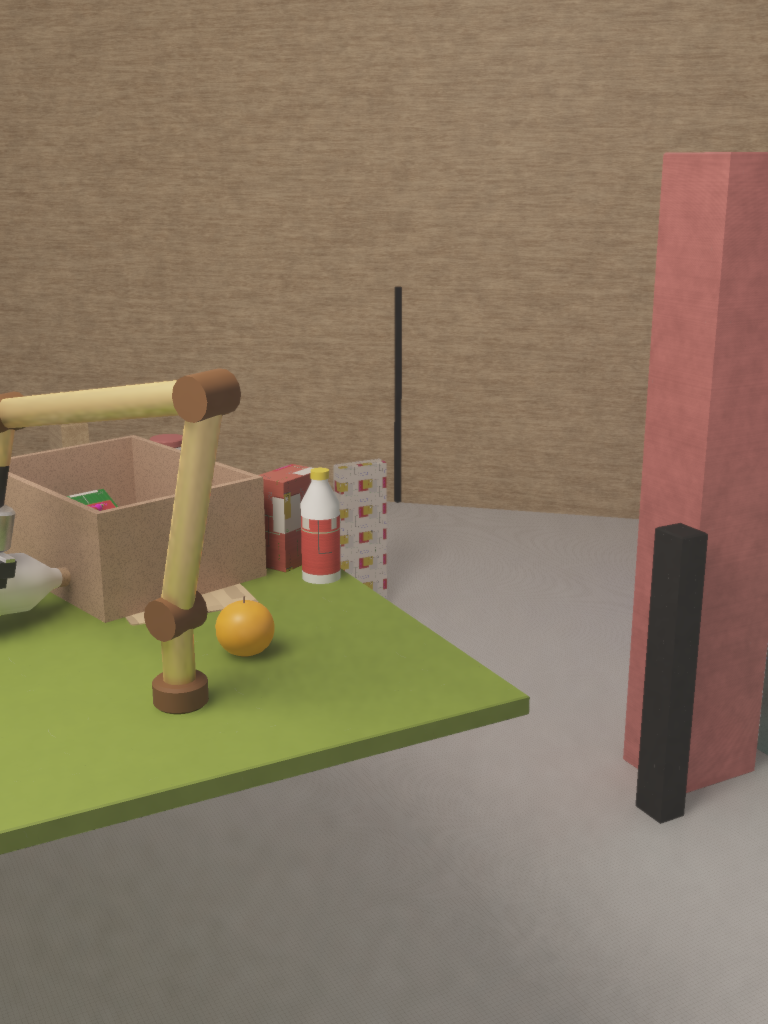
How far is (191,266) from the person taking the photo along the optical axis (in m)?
5.23

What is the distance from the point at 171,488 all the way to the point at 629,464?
128.76 inches

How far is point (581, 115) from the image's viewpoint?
464.3cm

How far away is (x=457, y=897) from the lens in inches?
97.79

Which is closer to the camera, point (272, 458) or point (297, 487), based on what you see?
point (297, 487)

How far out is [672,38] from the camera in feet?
14.71

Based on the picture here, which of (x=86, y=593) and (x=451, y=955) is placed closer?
(x=86, y=593)

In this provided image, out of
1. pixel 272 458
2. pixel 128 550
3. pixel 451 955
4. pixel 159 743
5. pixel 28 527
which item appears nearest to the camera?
pixel 159 743

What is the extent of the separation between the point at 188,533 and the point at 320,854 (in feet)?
4.83

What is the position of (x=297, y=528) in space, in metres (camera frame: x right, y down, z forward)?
(-0.146, 0.028, 1.948)

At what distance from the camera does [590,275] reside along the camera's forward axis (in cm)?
481.4

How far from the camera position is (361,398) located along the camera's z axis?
17.096ft

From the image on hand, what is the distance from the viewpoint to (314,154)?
16.233ft

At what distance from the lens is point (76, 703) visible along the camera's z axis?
1.48 metres

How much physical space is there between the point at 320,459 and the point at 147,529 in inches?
142.17

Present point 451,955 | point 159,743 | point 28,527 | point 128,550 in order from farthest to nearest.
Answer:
1. point 451,955
2. point 28,527
3. point 128,550
4. point 159,743

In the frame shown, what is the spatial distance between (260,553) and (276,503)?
0.09 m

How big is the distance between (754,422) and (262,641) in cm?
152.4

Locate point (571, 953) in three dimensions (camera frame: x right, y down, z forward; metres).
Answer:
(0.374, 0.881, 2.309)

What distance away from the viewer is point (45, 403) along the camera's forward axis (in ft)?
4.93

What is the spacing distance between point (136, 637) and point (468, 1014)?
1.02 meters

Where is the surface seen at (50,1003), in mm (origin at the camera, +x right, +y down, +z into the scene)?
(-627, 924, 2175)

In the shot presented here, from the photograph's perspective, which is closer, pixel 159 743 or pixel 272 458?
pixel 159 743
